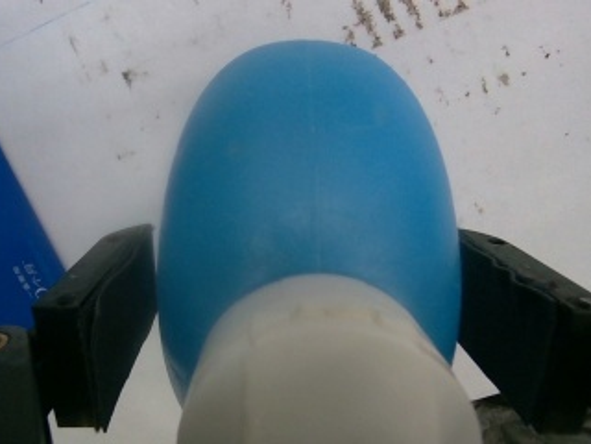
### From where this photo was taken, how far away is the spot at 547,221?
approx. 23.8 cm

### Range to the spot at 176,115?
approx. 21.1 cm

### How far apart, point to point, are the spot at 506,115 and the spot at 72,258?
approx. 25.5 cm

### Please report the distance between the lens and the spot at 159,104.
approx. 20.9 cm

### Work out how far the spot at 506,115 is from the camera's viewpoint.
approx. 22.1 cm

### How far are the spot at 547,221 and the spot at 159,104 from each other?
approx. 22.5 cm

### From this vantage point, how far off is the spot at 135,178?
approx. 21.8 cm

